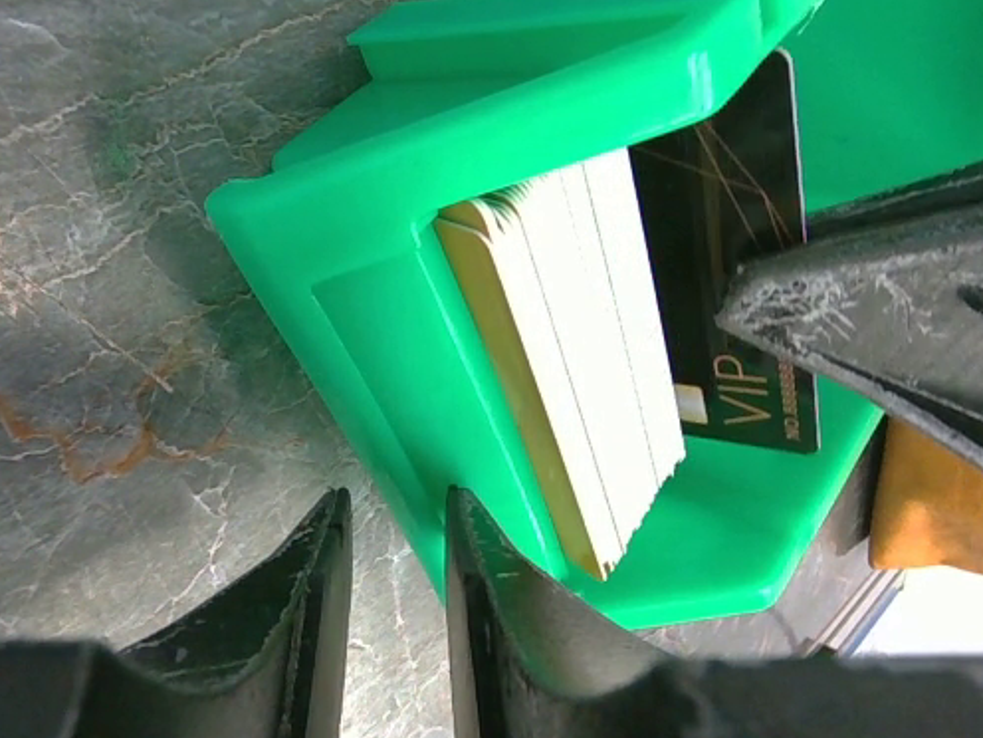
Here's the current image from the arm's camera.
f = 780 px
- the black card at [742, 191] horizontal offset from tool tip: right: 6 cm
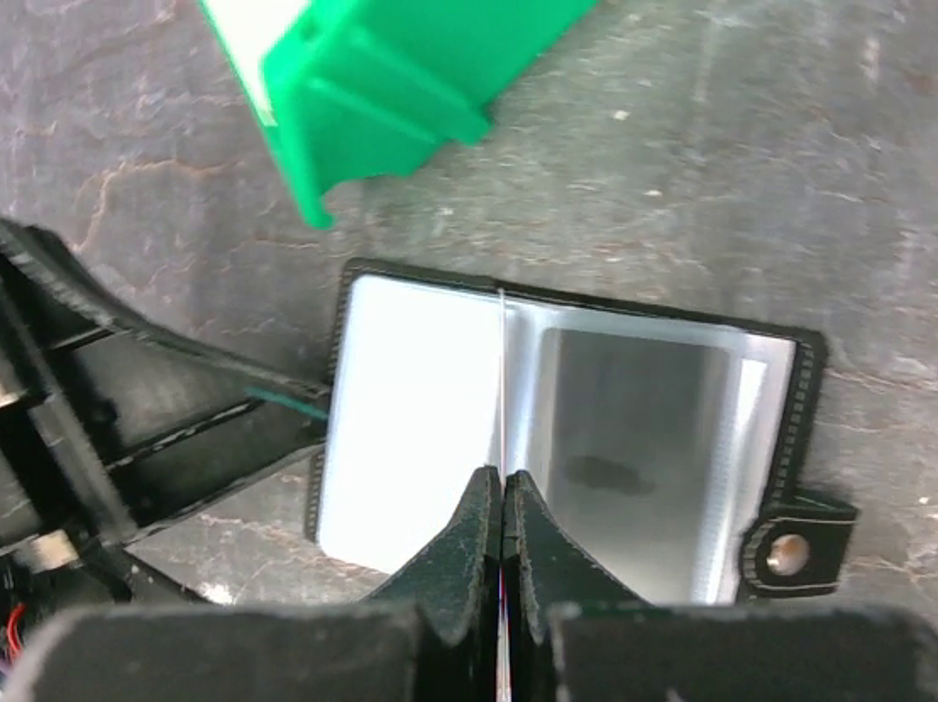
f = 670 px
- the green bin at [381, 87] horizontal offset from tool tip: left: 3 cm
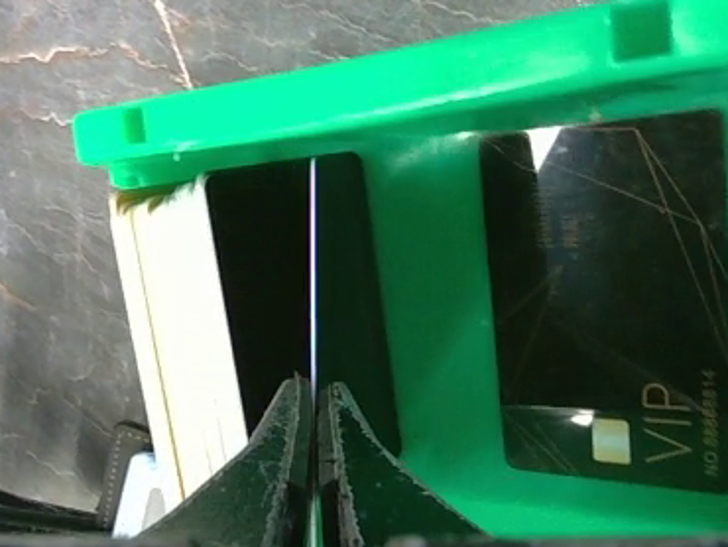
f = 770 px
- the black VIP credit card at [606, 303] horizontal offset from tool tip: right: 7 cm
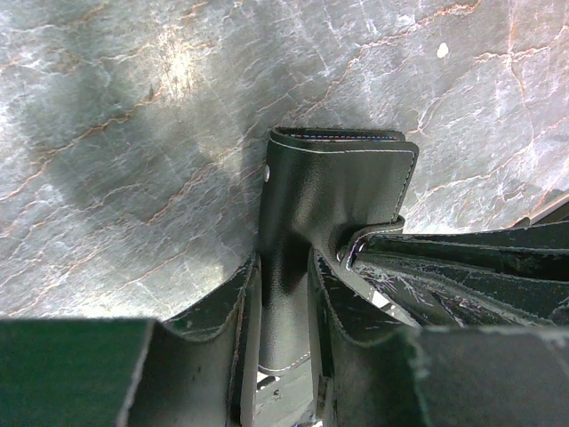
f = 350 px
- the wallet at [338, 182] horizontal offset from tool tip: right: 2 cm
